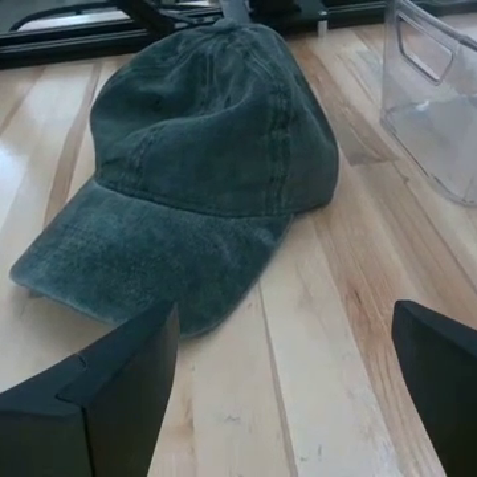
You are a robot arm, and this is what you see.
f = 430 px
Input: Turn this picture through a half turn: is the brim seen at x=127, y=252 then on the right or left of it? Answer in JSON.
Output: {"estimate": "right"}
Input: With y measured upward from the image's bottom edge, is the y of the brim less than the y of the hat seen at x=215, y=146? Answer in JSON.
Output: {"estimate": "yes"}
Input: Reading the picture as a north-up map, is the brim further south than the hat? Answer in JSON.
Output: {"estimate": "yes"}
Input: If you packed items into a bag while scanning the picture left to right, would the brim go in after the hat? Answer in JSON.
Output: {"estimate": "no"}
